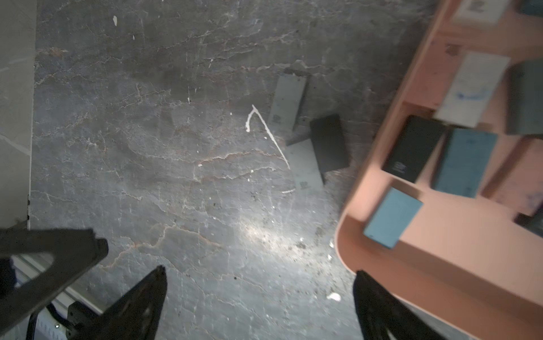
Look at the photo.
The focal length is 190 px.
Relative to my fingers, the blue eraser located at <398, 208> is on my right.
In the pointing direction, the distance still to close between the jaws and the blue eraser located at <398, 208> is 66 mm.
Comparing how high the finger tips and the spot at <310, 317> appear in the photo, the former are higher.
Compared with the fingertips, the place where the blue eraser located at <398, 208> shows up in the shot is higher.
